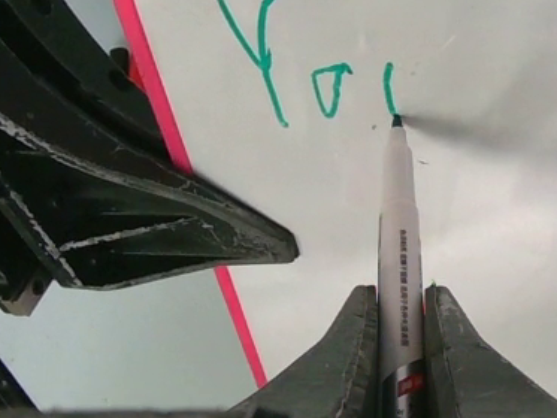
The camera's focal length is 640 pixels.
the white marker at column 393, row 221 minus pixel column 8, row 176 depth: -0.069 m.
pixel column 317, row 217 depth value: 0.225 m.
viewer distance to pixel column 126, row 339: 0.426 m.
